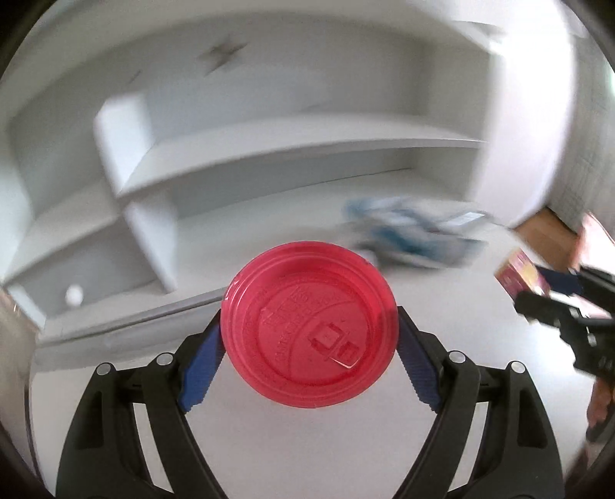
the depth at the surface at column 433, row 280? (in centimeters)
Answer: 22.3cm.
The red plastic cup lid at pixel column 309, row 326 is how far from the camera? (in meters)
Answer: 0.113m.
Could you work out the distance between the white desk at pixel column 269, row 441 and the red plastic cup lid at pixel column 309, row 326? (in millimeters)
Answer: 98mm.
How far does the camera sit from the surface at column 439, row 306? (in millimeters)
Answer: 199mm.
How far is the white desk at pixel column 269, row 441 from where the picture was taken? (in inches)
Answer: 4.8in.
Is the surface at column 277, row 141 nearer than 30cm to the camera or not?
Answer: Yes.
